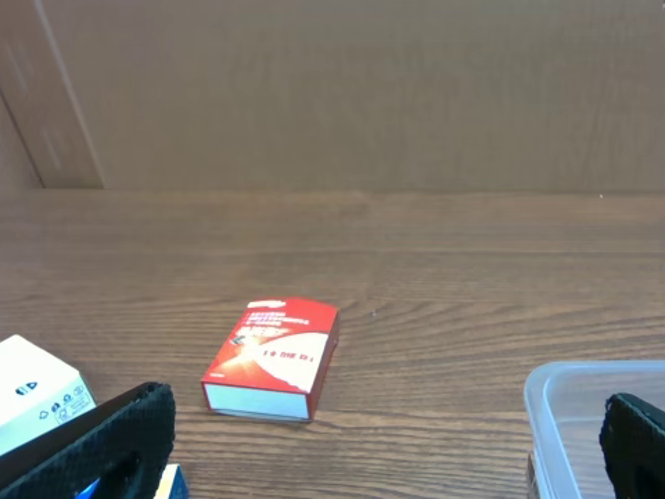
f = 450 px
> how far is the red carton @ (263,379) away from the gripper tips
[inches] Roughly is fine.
approx. 8 inches
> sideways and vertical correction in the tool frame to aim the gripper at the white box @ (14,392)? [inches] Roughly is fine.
left 9 inches / down 5 inches
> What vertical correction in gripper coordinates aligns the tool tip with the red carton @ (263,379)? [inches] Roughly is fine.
down 5 inches
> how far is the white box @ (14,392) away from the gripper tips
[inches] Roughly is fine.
approx. 11 inches
